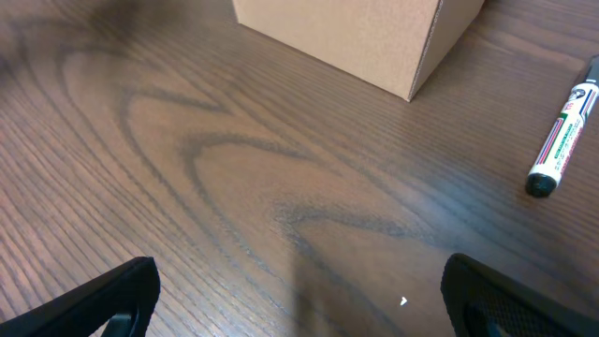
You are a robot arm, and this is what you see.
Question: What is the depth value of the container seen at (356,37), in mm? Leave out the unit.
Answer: 222

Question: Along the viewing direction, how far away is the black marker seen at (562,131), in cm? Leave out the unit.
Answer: 19.4

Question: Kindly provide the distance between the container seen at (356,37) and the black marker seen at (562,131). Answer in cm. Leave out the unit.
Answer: 14.9

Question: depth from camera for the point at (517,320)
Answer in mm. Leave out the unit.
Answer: 63

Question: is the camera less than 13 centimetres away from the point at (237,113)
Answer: no

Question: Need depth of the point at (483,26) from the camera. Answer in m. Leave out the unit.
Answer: 0.272

